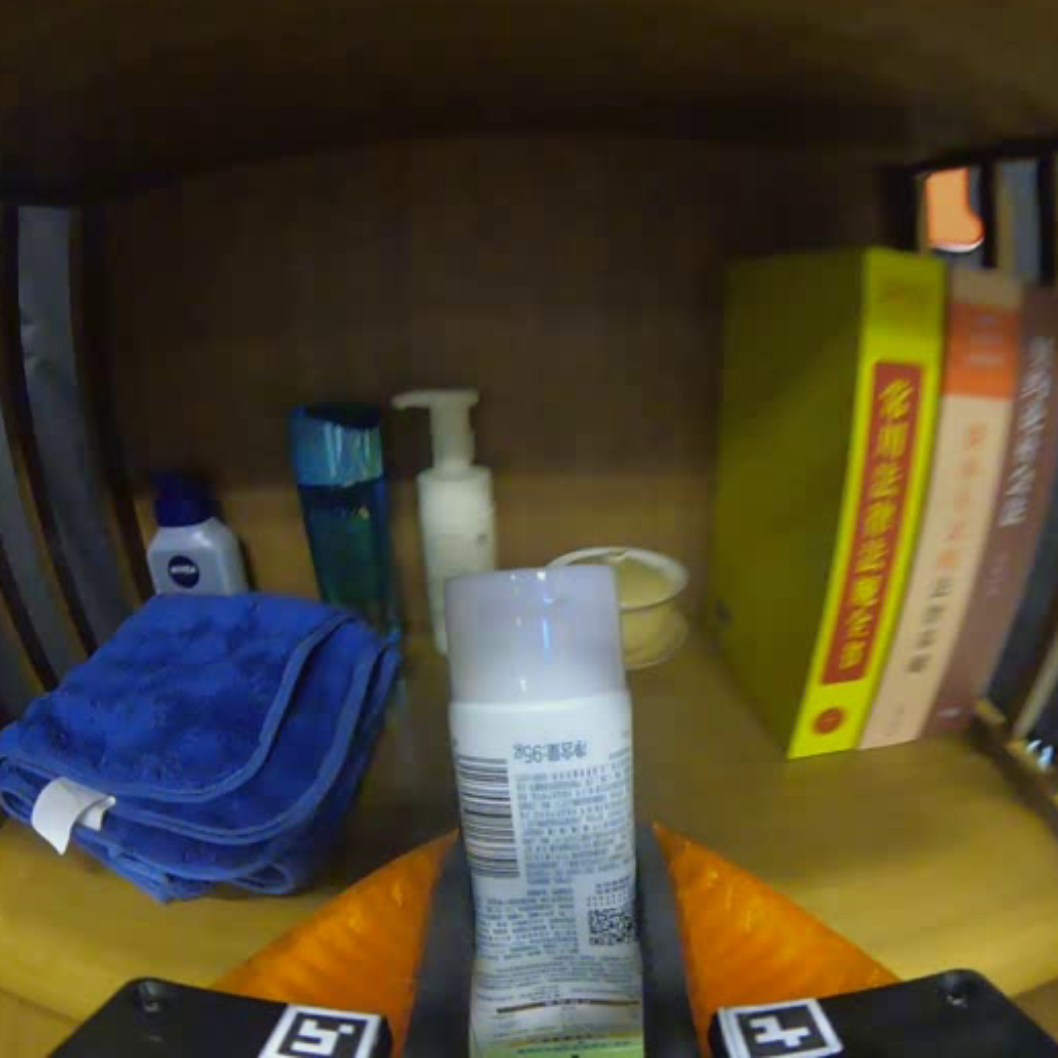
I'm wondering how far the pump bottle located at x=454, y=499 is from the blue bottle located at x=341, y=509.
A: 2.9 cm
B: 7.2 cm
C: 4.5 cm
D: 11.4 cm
B

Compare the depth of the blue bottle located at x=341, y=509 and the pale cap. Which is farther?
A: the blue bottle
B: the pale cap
A

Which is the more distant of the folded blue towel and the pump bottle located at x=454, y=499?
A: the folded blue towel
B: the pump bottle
B

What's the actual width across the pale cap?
3.0 cm

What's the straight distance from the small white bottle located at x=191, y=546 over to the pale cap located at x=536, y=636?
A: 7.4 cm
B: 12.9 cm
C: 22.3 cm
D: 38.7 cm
D

